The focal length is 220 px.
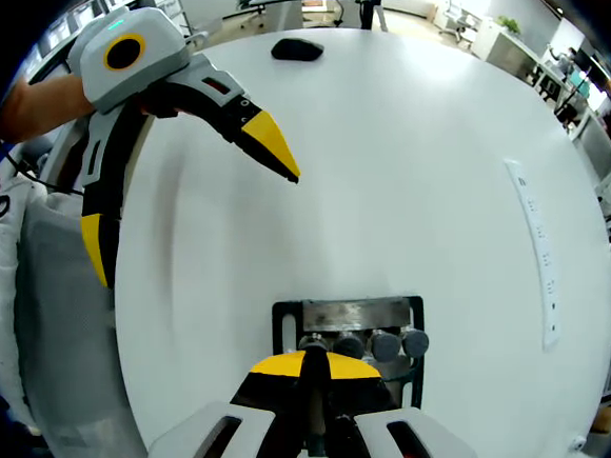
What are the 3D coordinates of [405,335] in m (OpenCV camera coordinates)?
(0.065, 0.069, 0.124)

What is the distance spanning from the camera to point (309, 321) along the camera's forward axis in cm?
14.3

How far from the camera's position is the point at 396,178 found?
0.755ft

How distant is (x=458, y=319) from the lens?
0.575 ft

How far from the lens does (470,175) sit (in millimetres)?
231

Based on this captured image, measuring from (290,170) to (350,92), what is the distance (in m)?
0.237

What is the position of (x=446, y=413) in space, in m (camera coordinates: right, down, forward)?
(0.150, 0.192, 0.139)

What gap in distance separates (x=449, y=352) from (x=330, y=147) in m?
0.258

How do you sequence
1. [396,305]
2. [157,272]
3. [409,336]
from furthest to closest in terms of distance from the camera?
1. [157,272]
2. [396,305]
3. [409,336]

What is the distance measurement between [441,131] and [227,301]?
348 mm

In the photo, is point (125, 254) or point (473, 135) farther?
point (473, 135)

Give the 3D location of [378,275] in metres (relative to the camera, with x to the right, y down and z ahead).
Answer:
(0.068, 0.042, 0.196)

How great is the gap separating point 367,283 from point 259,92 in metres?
0.307

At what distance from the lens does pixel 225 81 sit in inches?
4.74

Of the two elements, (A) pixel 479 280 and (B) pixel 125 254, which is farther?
(B) pixel 125 254

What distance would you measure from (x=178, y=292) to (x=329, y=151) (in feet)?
0.739

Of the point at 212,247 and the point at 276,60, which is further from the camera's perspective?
the point at 276,60

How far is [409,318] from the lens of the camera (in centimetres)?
14.1

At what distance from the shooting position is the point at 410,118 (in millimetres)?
264

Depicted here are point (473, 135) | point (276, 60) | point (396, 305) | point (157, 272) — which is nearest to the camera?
point (396, 305)

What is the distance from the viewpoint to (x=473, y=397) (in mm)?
141

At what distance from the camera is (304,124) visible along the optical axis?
0.261 m

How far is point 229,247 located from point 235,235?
0.56 inches
